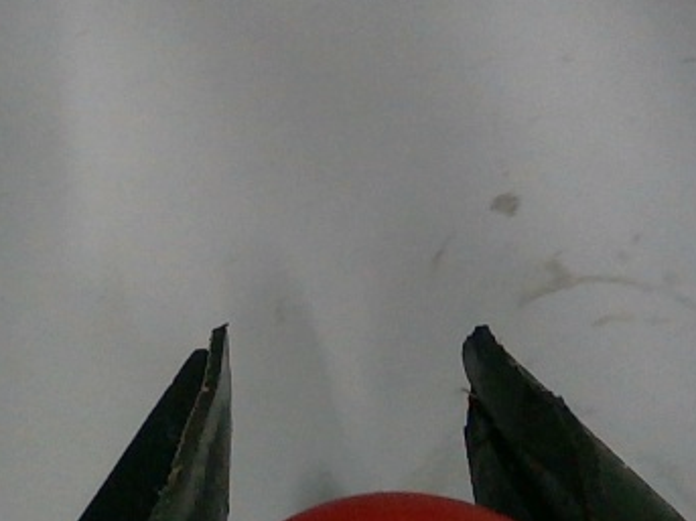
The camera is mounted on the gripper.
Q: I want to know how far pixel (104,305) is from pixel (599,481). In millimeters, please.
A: 95 mm
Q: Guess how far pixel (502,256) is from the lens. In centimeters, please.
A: 16.0 cm
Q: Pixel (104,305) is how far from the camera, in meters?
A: 0.144 m
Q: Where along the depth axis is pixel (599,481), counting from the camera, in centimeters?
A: 7.7 cm
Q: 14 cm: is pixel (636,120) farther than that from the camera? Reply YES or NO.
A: YES
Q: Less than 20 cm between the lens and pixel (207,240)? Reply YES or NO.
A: YES
